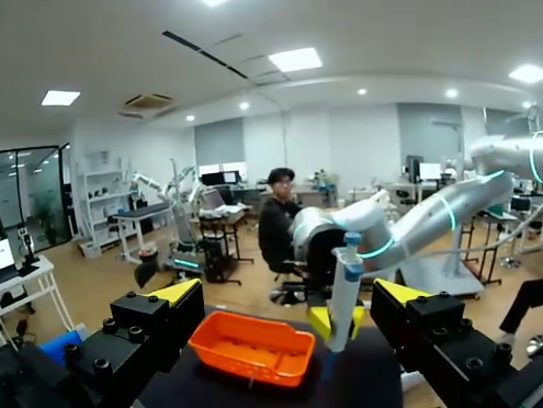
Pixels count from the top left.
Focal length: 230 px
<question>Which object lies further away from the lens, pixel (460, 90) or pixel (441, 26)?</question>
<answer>Pixel (460, 90).</answer>
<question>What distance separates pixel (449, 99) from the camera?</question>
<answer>343 centimeters.</answer>
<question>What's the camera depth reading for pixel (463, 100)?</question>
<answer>329 centimeters.</answer>
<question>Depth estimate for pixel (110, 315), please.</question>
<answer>171 centimeters.</answer>
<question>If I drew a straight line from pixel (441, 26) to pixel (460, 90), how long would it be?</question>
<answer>228 centimeters.</answer>
